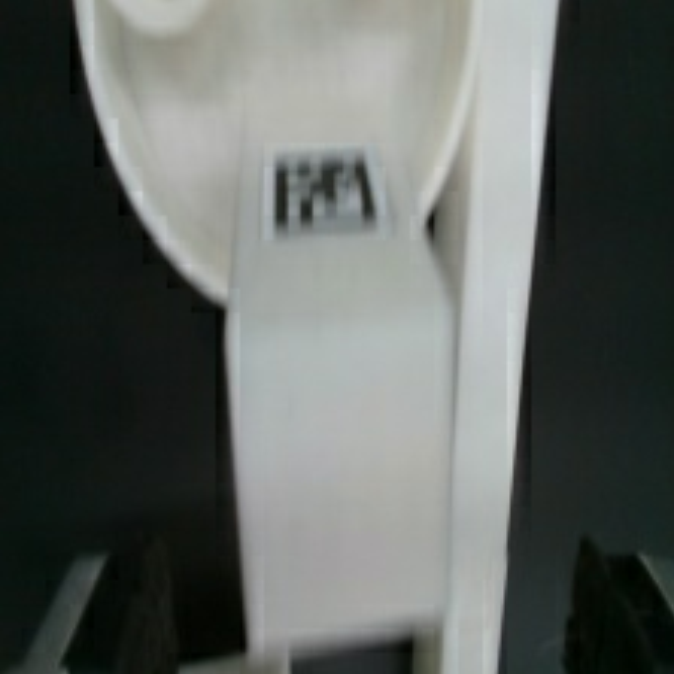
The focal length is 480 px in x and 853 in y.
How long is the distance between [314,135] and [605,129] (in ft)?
0.34

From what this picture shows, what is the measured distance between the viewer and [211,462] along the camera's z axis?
0.17m

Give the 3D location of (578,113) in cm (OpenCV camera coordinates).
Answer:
(8.4, -4.4, 16.7)

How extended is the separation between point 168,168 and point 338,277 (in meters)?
0.09

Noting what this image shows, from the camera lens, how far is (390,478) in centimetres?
7.9

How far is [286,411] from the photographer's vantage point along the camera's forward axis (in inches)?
2.97

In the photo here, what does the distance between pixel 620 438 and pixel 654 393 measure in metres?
0.02

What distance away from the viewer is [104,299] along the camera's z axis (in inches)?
6.26

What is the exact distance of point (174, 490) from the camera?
175 millimetres

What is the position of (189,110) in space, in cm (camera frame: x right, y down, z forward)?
(-4.5, -3.9, 14.8)

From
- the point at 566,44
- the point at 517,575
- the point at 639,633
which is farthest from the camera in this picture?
the point at 517,575

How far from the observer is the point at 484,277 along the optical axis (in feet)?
0.47

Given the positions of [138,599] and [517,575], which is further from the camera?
[517,575]

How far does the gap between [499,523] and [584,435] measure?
60 millimetres

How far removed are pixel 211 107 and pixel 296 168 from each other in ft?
0.15

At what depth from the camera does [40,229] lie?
0.15 meters

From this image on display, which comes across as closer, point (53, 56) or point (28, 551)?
point (53, 56)

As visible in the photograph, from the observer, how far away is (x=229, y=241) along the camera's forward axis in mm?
152

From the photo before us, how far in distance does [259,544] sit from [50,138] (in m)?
0.12

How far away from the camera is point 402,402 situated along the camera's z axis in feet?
0.25

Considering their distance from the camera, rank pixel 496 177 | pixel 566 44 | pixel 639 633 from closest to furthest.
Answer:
pixel 639 633, pixel 496 177, pixel 566 44

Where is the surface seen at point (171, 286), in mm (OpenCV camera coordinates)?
(-55, -9, 161)
